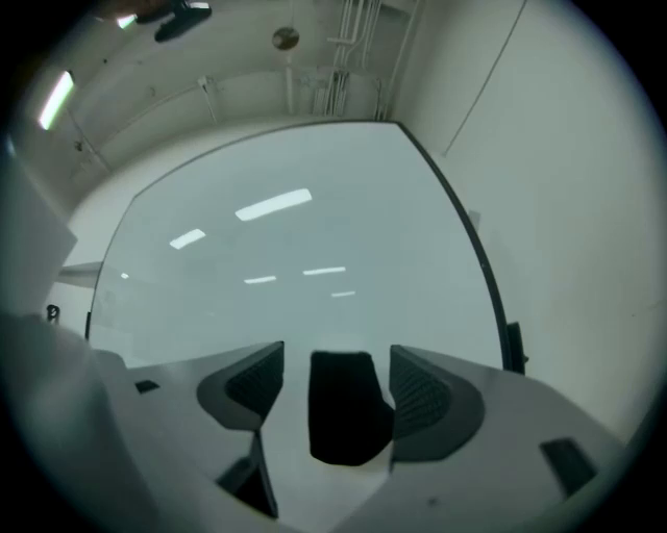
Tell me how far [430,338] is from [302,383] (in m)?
0.149

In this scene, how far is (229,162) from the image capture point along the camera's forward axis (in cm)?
32.1

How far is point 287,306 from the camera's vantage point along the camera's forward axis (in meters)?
0.175

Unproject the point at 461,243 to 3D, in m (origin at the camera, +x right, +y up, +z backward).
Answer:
(0.189, 0.035, -0.198)

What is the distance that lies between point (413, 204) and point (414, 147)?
214 millimetres

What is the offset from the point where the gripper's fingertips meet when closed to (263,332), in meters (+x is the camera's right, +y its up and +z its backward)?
(-0.076, -0.024, -0.057)

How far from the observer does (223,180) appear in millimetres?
288

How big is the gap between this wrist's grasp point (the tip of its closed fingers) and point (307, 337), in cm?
6.4

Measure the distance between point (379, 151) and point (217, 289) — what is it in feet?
1.321

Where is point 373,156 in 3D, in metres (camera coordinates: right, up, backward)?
(0.080, 0.230, -0.286)

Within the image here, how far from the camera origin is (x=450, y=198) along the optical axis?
23.3 centimetres

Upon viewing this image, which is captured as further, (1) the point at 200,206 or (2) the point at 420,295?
(1) the point at 200,206

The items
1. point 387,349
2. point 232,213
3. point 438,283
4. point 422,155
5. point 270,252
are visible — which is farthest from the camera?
point 422,155

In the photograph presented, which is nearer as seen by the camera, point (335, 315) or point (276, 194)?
point (335, 315)

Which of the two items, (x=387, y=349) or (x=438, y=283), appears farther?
(x=438, y=283)

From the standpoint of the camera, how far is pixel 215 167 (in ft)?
1.060

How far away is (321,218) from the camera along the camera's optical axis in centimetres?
22.4

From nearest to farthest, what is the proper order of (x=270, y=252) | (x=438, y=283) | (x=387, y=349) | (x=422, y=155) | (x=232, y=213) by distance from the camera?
(x=387, y=349)
(x=438, y=283)
(x=270, y=252)
(x=232, y=213)
(x=422, y=155)

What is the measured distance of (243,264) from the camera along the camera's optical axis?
199 mm

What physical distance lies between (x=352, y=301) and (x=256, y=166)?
35.2cm

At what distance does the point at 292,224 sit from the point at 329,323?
0.485 feet

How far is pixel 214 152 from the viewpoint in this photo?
14.64 inches

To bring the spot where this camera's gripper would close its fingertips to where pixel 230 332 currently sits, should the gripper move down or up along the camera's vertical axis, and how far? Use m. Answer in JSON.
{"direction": "down", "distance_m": 0.029}

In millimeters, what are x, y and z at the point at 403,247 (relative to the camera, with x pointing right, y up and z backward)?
(91, 25, -199)

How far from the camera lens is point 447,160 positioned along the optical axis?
31.65 inches

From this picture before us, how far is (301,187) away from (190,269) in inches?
9.16

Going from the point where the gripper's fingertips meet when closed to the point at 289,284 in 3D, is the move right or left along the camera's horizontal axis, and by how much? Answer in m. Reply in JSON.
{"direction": "left", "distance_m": 0.049}
